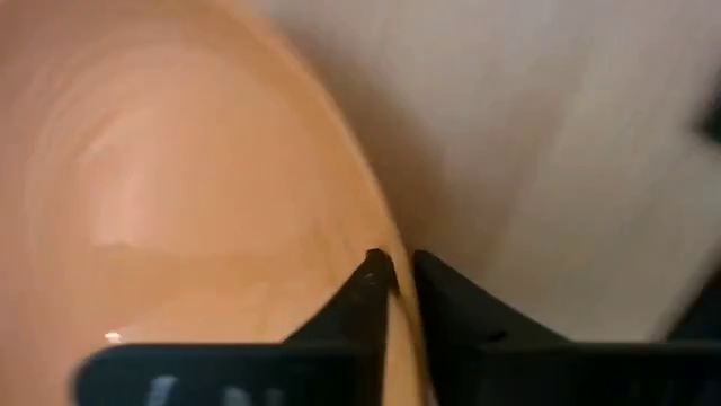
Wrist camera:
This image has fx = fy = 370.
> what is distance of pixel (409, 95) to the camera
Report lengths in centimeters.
11.1 cm.
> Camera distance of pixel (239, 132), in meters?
0.137 m.
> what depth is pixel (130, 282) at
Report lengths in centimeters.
16.3 cm.
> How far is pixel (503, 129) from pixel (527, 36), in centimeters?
2.5 cm.
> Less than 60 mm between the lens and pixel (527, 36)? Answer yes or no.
No.
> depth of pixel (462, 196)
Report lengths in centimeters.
11.0 cm.
